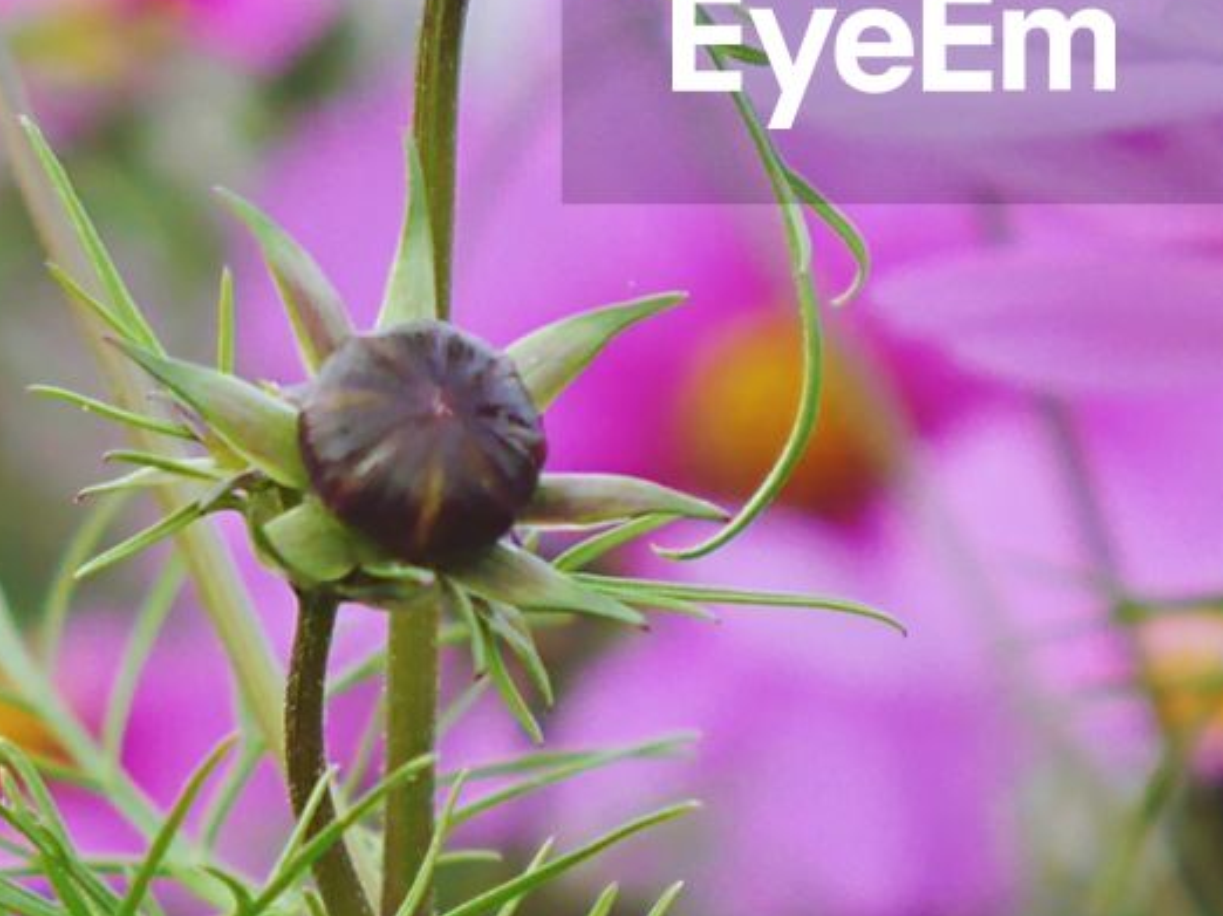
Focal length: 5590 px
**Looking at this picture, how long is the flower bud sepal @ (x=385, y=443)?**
24 millimeters

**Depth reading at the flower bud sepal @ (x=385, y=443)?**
186 millimeters

